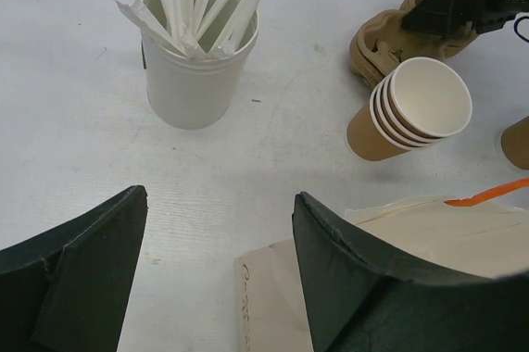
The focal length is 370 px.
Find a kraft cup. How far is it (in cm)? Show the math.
Location: (431, 104)
Opposite edges: (397, 67), (460, 130)
Size in the image = sqrt((460 - 397)^2 + (130 - 67)^2) = 89 px
Actual size: about 8.7 cm
Depth = focal length * actual size / size in the image = 370 * 8.7 / 89 = 36.2 cm
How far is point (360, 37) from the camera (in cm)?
45.2
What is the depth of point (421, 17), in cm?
44.5
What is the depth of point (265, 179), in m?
0.44
